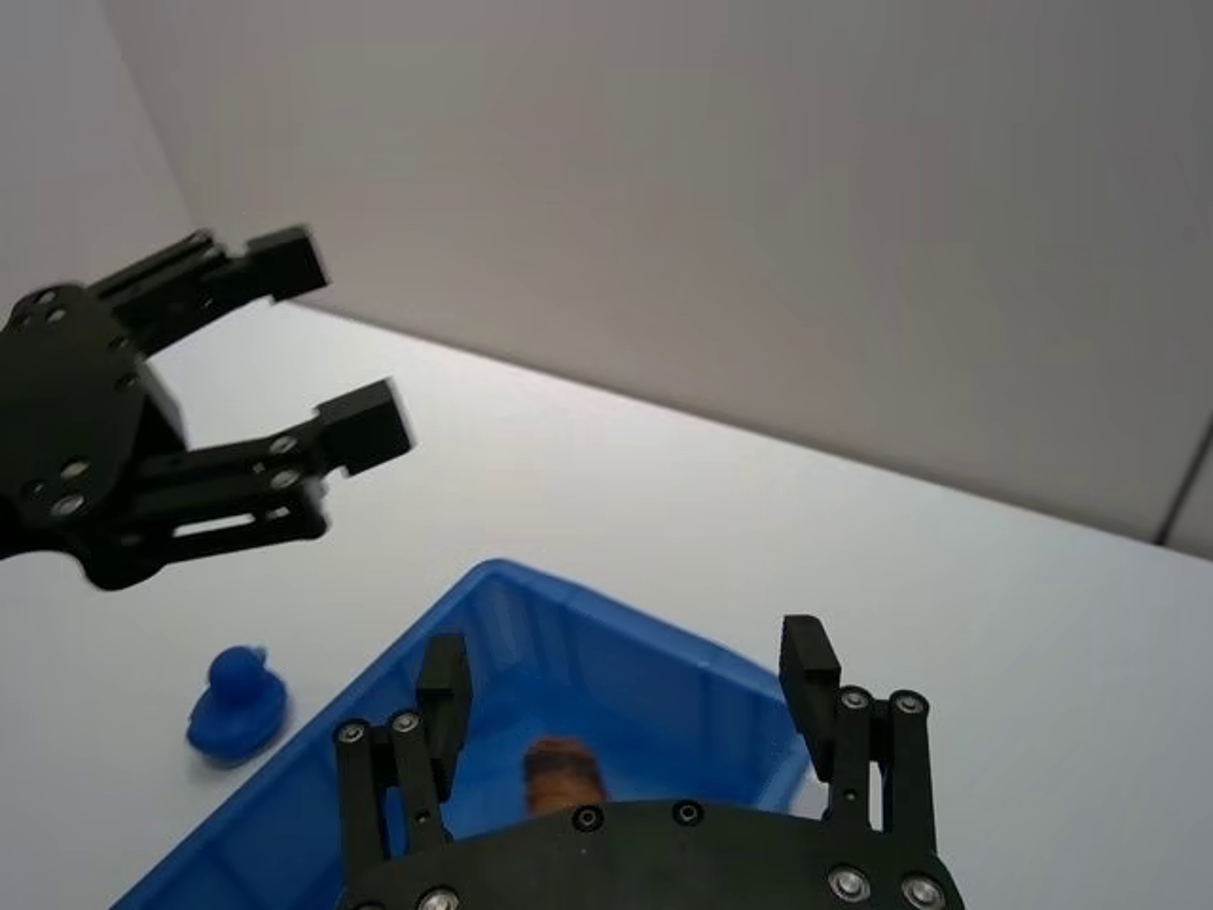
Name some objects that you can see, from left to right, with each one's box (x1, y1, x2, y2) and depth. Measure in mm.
1. blue plastic bin: [116, 561, 809, 910], 347 mm
2. blue rubber duck: [186, 646, 286, 766], 376 mm
3. brown object: [523, 737, 608, 817], 315 mm

